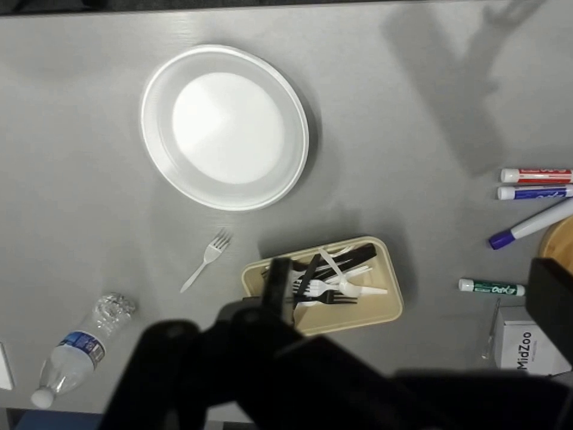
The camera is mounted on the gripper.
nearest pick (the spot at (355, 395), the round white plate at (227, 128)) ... the spot at (355, 395)
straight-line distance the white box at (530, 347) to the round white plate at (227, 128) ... 0.557 m
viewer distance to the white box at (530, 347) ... 0.646 m
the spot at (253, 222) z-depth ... 0.661 m
